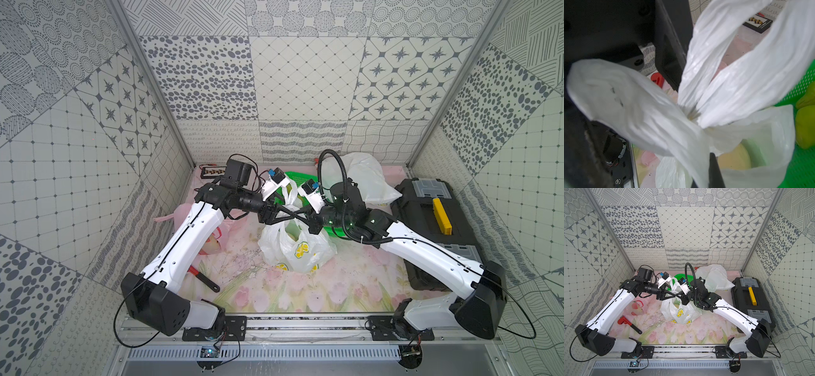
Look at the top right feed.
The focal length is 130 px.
Operator: Is it more than 0.03 meters from the camera to point 659,127? (yes/no)
Robot: Yes
Operator: closer one? point 805,152 / point 618,154
Robot: Looking at point 805,152 and point 618,154, the camera sits closer to point 805,152.
Operator: How far off is point 624,154 from point 708,41? Report lengths in m.
Robot: The direct distance between point 708,41 and point 624,154 works out to 0.482 meters.
Operator: distance camera point 641,186
Report lengths in m.
Robot: The distance between the lens and point 641,186 is 0.386 meters.
Operator: Which object, point 624,154 or point 708,41, has more distance to the camera?
Robot: Out of point 624,154 and point 708,41, the one further from the camera is point 624,154.
Operator: For this image, determine the depth of point 718,7. Report lengths in m.
Robot: In camera coordinates, point 718,7 has a depth of 0.058 meters.
Operator: If I drew a straight line from point 641,186 to point 618,154, how long would it be? Report lengths in m.
Robot: The vector from point 641,186 to point 618,154 has a length of 0.120 meters.
Operator: how far away is point 805,152 from point 718,7
Report lengths in m.
Robot: The real-world distance between point 718,7 and point 805,152 is approximately 0.363 meters.
